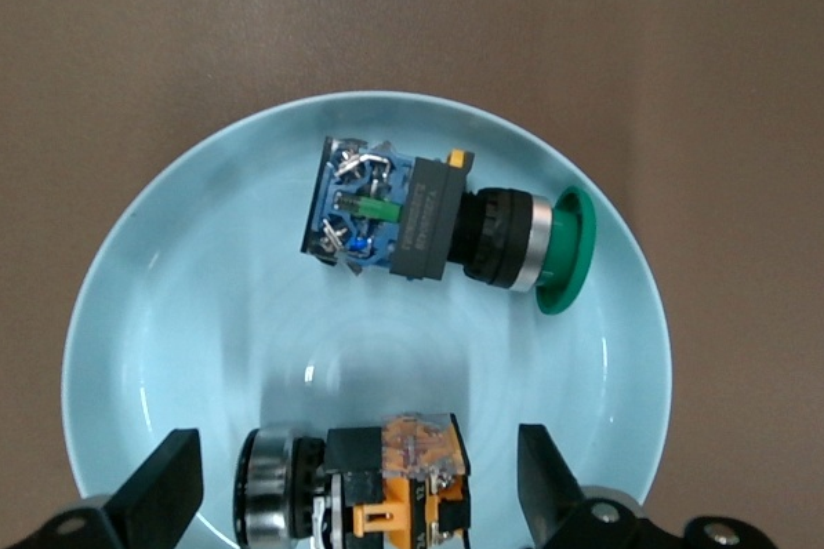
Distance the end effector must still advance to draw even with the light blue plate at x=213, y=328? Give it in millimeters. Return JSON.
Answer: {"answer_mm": 13}
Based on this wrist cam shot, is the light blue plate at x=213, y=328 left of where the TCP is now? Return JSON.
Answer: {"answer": true}
